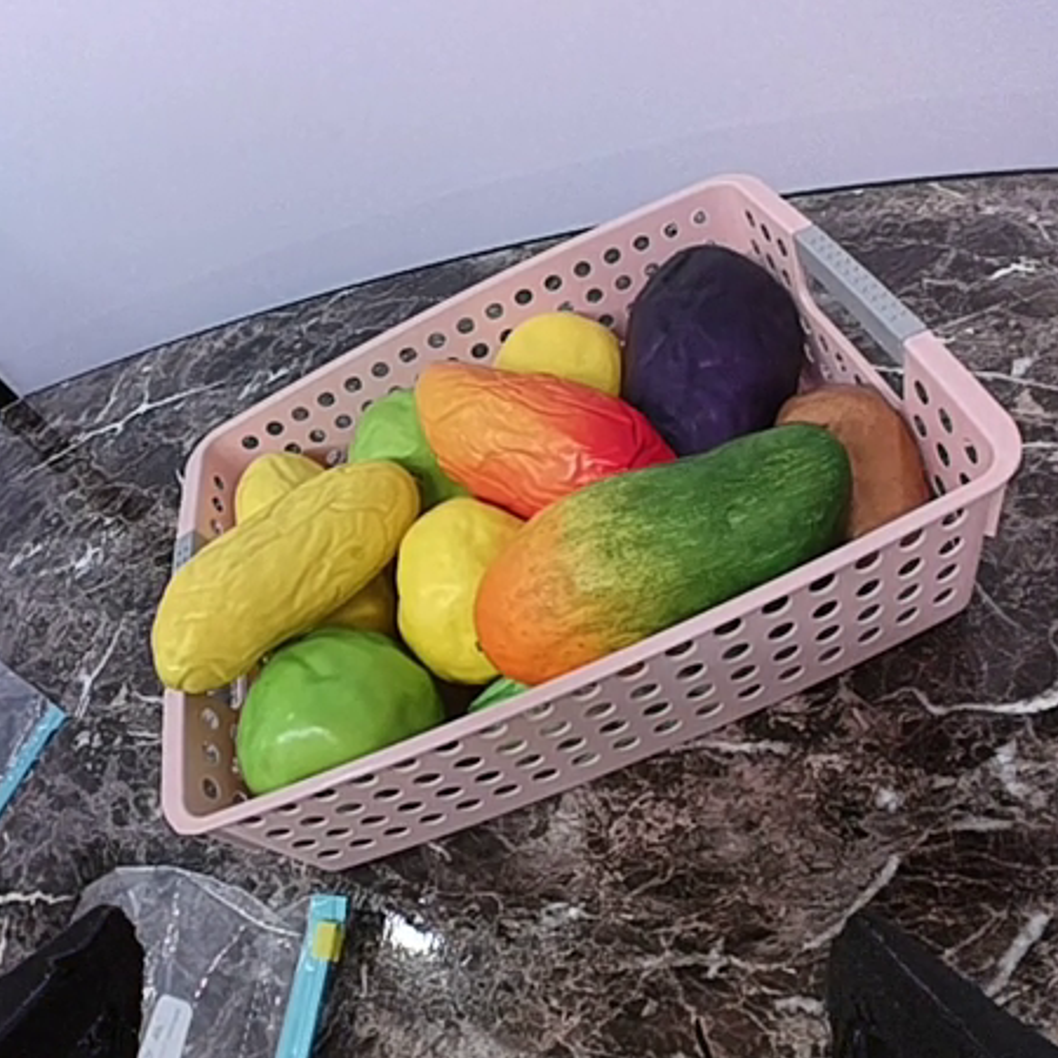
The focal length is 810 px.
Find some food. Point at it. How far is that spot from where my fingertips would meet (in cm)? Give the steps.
Where the fingertips would meet: pixel (486, 968), depth ~ 9.4 cm
Food: pixel (638, 551), depth ~ 21.2 cm
Forward = object depth - fingertip depth = 21.2 - 9.4 = 11.8 cm
Right of the fingertips ~ 4.1 cm
Down from the fingertips ~ -5.4 cm
Total distance = sqrt(forward**2 + right**2 + down**2) = sqrt(11.8**2 + 4.1**2 + (-5.4)**2) = 13.6 cm
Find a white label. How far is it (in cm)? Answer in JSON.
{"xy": [163, 1040], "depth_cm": 25.5}
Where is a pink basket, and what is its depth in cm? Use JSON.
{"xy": [774, 640], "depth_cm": 22.9}
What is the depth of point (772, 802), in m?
0.25
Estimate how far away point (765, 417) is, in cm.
28.6
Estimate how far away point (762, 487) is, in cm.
20.7
